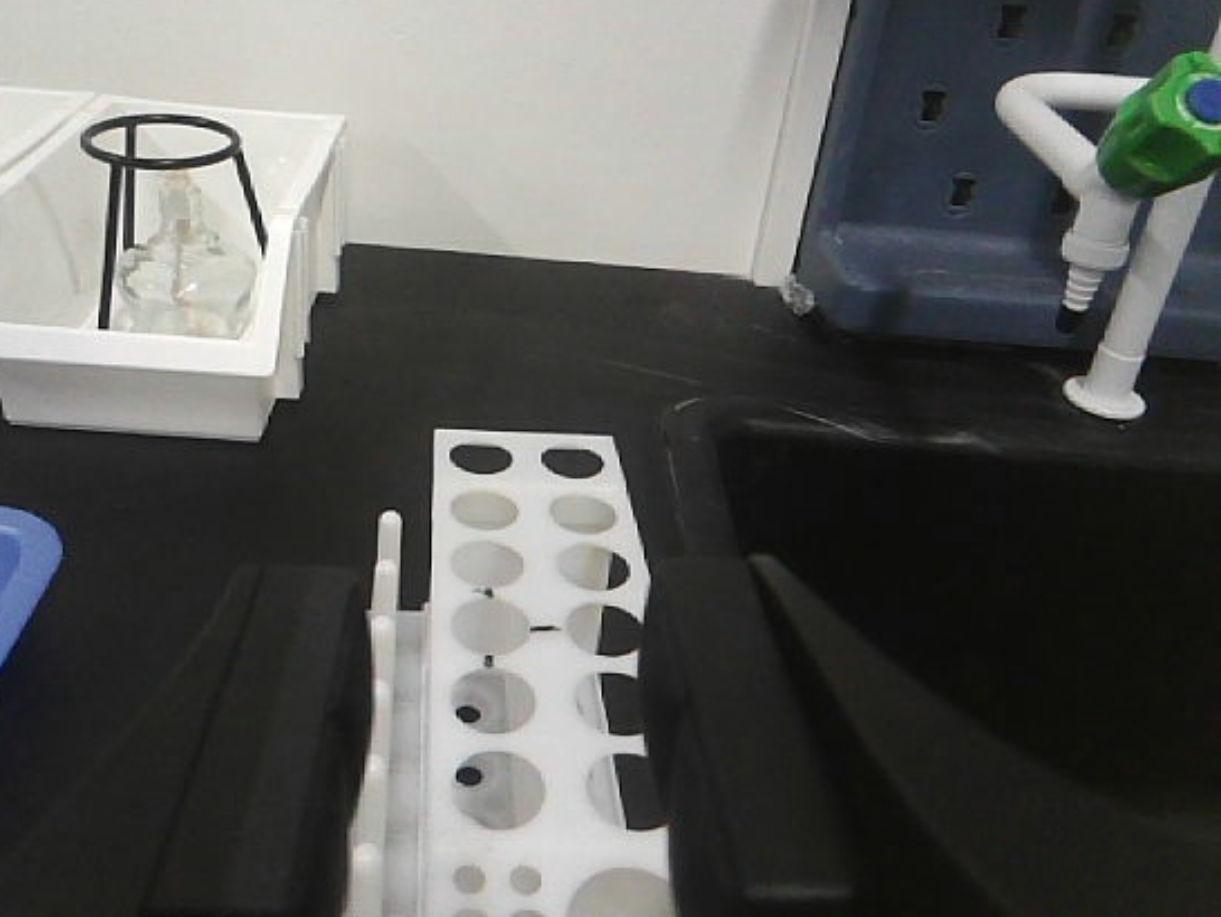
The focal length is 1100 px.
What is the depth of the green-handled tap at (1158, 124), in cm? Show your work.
Actual size ≈ 4.6 cm
Edges: (1158, 72), (1158, 193)
Apparent size = 193 - 72 = 121 px
Depth = focal length · actual size / apparent size = 1100 · 4.6 / 121 = 41.8 cm
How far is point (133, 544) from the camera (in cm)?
49.4
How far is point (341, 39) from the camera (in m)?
0.74
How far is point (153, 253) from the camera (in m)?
0.60
